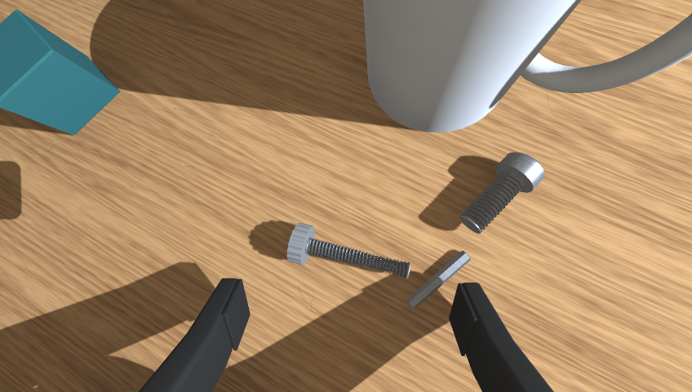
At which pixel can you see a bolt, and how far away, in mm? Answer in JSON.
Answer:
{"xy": [308, 245], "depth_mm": 134}

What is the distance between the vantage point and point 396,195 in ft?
0.481

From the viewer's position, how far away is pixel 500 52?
9.0 centimetres

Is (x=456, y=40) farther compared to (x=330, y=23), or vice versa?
(x=330, y=23)

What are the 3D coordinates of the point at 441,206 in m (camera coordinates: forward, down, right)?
(0.143, 0.005, 0.048)

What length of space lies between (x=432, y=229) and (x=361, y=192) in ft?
0.132

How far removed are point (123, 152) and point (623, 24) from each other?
0.286 metres

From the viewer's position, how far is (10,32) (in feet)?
0.476

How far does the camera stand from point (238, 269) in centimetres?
14.9

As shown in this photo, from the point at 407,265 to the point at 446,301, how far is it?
0.090 ft

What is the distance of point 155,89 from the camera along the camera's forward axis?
175 millimetres

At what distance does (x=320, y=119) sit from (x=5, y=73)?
0.155m

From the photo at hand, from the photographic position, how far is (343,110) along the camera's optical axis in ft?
0.520

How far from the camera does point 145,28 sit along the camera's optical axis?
0.184 m

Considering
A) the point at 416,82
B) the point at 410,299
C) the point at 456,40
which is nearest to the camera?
the point at 456,40

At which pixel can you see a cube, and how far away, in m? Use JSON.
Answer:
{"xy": [48, 77], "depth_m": 0.146}

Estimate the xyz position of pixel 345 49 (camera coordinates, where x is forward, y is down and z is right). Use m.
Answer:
(0.165, -0.085, 0.000)

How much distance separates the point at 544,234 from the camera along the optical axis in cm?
13.5

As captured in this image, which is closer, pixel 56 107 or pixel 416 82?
pixel 416 82
